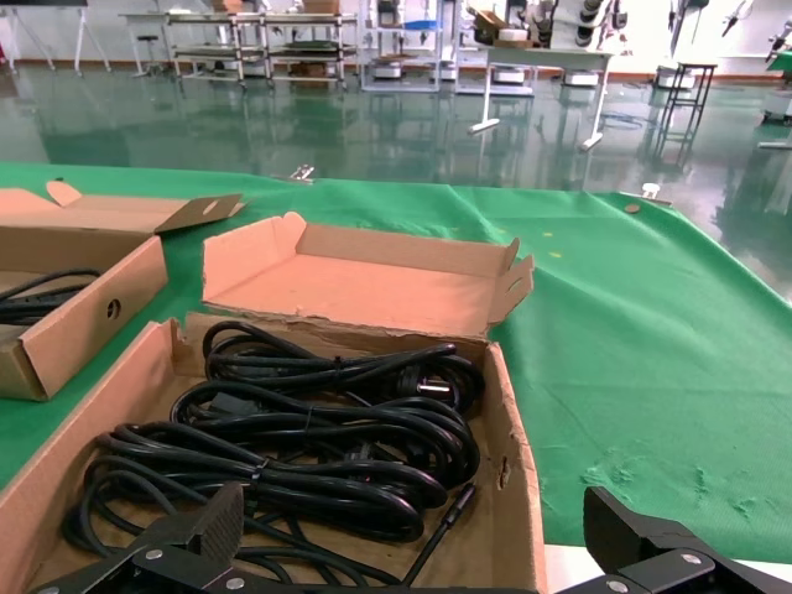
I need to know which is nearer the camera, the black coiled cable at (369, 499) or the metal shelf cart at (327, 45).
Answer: the black coiled cable
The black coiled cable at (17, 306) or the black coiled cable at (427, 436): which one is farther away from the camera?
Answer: the black coiled cable at (17, 306)
